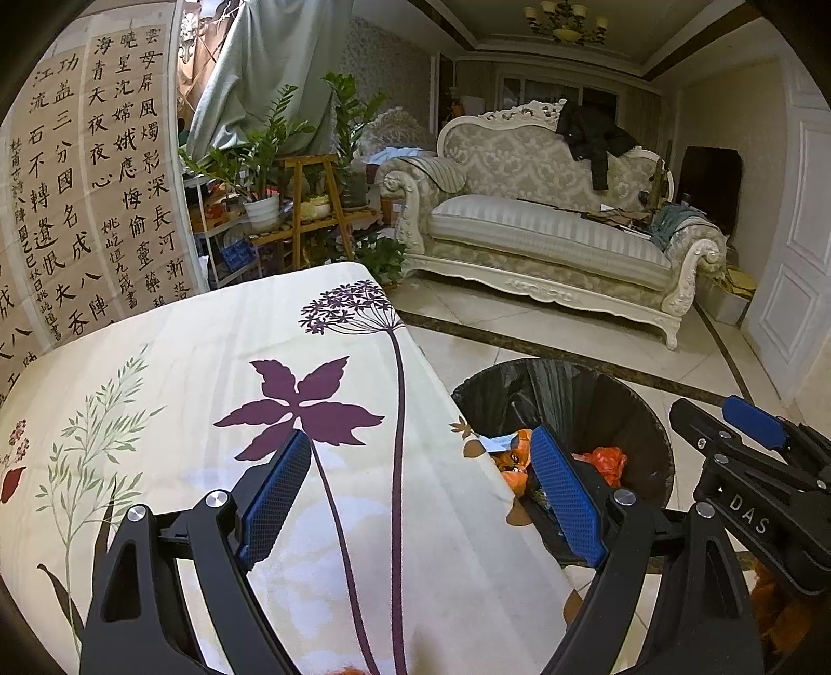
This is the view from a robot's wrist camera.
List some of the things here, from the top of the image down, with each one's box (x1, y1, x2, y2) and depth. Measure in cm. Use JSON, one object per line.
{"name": "green potted plant", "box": [323, 72, 386, 208], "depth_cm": 105.3}
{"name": "green potted plant", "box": [180, 85, 316, 233], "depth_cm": 98.1}
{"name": "ornate upholstered sofa", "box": [376, 100, 726, 349], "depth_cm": 181.6}
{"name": "black jacket", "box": [556, 101, 638, 191], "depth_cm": 142.4}
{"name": "green potted plant", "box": [300, 165, 332, 221], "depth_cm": 114.2}
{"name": "green potted plant", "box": [303, 228, 346, 267], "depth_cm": 131.4}
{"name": "green potted plant", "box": [354, 233, 406, 292], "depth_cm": 147.1}
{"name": "black trash can", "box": [452, 358, 675, 564], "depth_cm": 38.2}
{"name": "orange plastic bag", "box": [491, 429, 531, 497], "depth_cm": 31.4}

